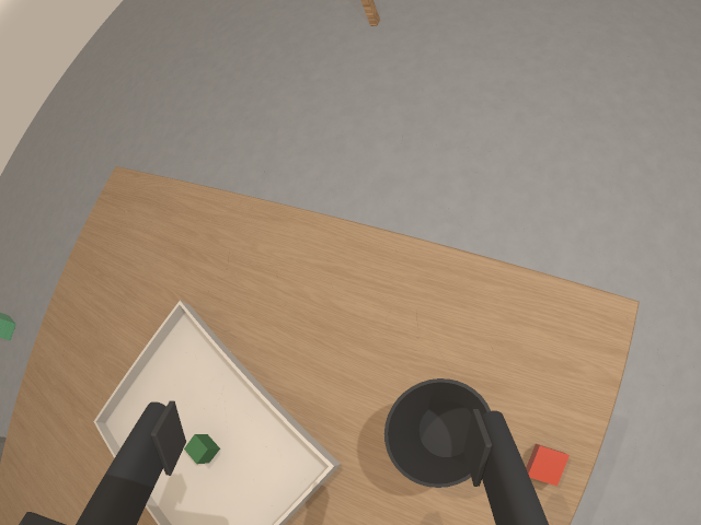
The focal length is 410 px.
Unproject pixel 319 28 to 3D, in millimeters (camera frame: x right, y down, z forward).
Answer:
(-176, -1327, 2095)

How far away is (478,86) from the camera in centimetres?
162.2

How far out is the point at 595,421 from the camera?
0.327 metres

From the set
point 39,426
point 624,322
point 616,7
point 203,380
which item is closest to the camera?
point 624,322

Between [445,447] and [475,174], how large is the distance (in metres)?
1.286

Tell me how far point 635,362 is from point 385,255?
3.659 feet

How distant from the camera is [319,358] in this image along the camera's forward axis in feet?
1.434

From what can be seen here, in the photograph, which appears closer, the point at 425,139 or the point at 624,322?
the point at 624,322

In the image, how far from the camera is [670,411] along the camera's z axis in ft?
3.208

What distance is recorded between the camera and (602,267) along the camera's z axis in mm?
1215

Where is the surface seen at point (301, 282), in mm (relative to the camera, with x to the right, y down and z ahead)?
(-56, 23, 476)

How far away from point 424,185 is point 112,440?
1334 millimetres

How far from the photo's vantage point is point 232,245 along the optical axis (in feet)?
1.731

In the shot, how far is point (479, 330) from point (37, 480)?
29.22 inches

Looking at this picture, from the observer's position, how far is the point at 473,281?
41.5 centimetres

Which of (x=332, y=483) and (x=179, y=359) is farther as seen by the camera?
(x=179, y=359)

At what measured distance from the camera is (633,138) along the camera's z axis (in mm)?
1323

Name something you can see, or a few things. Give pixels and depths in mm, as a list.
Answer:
- block [547,464]: 305 mm
- cup [432,431]: 371 mm
- tray [234,418]: 437 mm
- cube [202,448]: 409 mm
